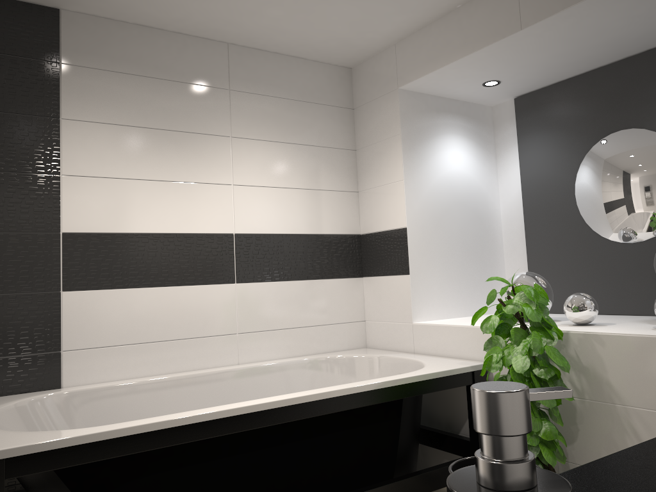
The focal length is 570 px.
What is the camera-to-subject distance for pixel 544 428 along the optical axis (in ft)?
7.29

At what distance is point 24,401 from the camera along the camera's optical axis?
2420 mm

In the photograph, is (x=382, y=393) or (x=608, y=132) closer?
(x=382, y=393)

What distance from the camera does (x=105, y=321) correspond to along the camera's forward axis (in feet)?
9.14

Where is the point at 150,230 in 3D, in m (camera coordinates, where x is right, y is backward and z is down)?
(-0.92, -2.96, 0.02)

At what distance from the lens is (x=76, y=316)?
2.72 meters

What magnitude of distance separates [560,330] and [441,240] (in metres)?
1.16

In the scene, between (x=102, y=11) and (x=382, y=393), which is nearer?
(x=382, y=393)

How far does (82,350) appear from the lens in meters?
2.72

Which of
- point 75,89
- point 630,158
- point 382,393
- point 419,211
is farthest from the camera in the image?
point 419,211

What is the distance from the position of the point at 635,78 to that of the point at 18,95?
314 centimetres

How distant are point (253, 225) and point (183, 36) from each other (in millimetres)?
1129

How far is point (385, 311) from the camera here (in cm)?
349

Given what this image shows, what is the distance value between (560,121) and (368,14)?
4.39 feet

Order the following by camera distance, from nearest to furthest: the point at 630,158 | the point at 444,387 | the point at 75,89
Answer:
the point at 444,387
the point at 75,89
the point at 630,158

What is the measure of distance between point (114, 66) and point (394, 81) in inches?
62.6

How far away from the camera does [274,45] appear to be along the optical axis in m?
3.40

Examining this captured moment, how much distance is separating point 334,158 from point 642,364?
6.93 feet

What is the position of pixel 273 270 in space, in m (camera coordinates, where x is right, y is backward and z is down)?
(-0.32, -3.33, 0.25)

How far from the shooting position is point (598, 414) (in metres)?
2.34

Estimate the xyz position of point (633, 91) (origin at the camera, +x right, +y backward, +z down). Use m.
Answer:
(1.65, -3.05, -0.73)

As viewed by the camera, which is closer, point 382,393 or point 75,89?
point 382,393

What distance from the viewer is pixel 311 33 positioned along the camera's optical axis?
3.26 meters
